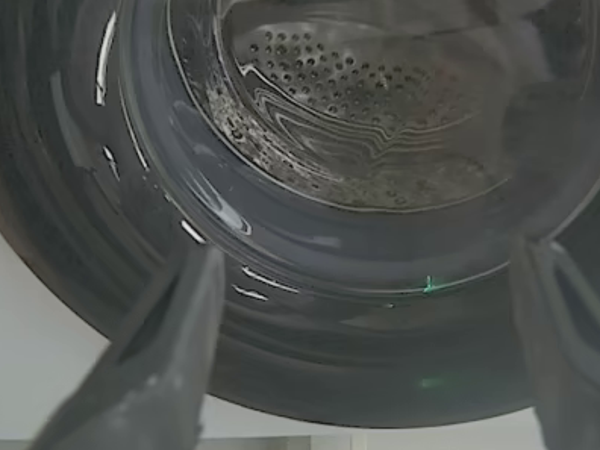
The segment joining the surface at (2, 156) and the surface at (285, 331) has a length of 8 inches.
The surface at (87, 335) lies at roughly 23 inches from the camera.
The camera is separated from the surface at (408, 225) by 21 inches.
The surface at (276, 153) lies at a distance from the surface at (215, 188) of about 2 inches.
